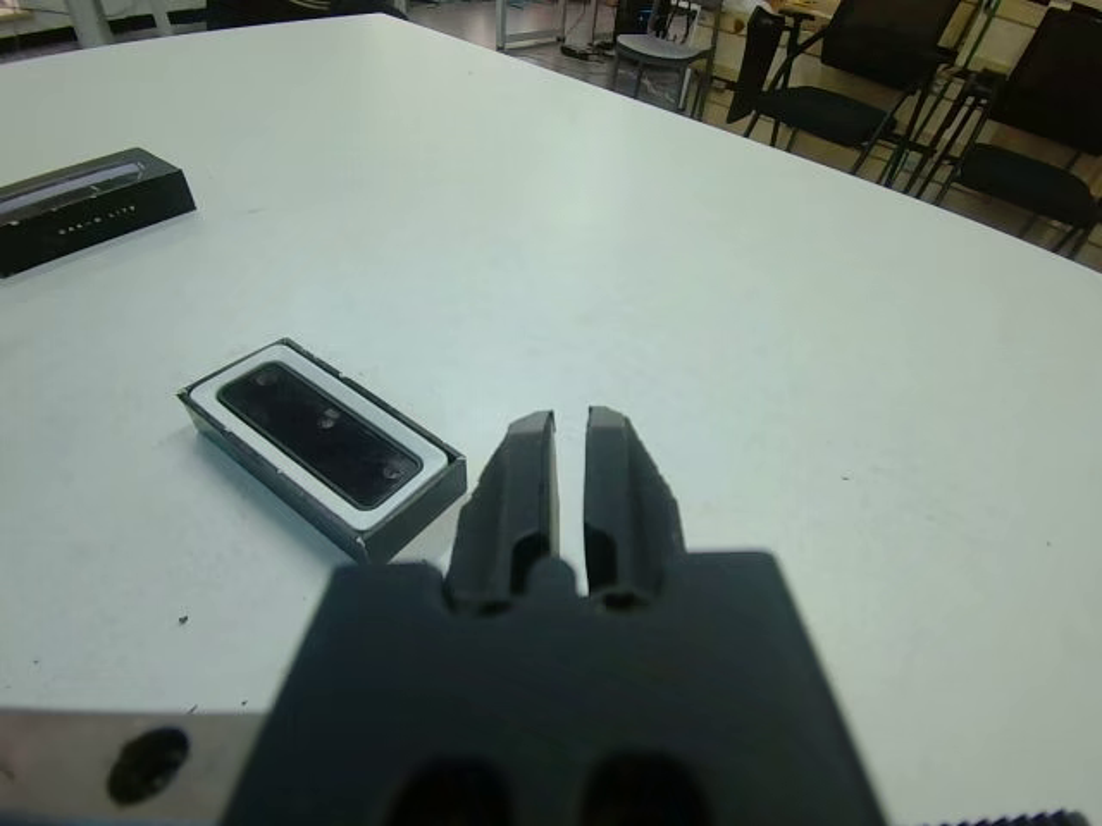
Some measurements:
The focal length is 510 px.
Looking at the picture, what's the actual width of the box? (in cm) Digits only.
5.2
